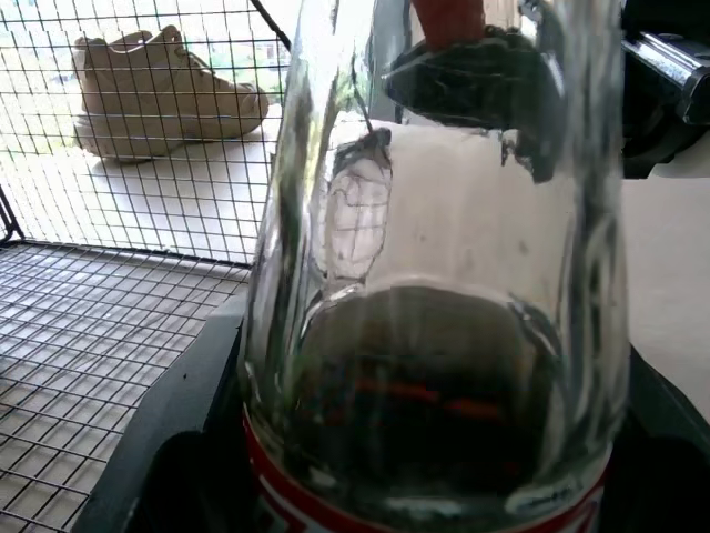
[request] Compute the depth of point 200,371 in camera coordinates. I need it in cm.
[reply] ~6.7 centimetres
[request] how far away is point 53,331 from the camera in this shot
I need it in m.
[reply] ~0.230 metres
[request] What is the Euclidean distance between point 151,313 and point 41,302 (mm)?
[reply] ~74 millimetres
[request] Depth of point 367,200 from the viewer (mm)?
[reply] ~64 millimetres
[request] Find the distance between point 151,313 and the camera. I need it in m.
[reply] ~0.237 metres
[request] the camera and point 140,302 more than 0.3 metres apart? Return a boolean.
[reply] False
